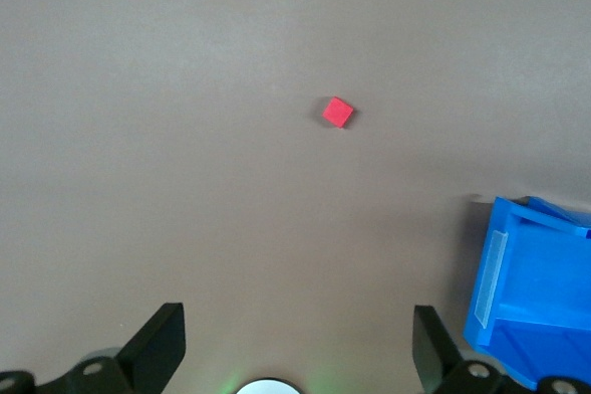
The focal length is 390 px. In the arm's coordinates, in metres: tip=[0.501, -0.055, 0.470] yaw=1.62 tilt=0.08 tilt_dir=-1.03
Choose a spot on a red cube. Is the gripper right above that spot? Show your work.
Red cube: pixel (338, 112)
Where the gripper would land: (338, 186)
Offset right in the image ≈ 0.004 m
Offset up in the image ≈ 0.113 m
Image right, in the arm's axes = (cos(yaw), sin(yaw)) = (cos(1.62), sin(1.62)) = (-0.049, 0.999)
Image up, in the arm's axes = (-sin(yaw), cos(yaw)) = (-0.999, -0.049)
Move = offset right × image right + offset up × image up = 0.004 × (-0.049, 0.999) + 0.113 × (-0.999, -0.049) = (-0.113, -0.002) m
Goal = tip + move = (0.501, -0.055) + (-0.113, -0.002) = (0.388, -0.057) m
Distance to move = √((-0.113)² + (-0.002)²) = 0.113 m
Lined up (within 0.02 m)? 0.113 ≥ 0.02, so no
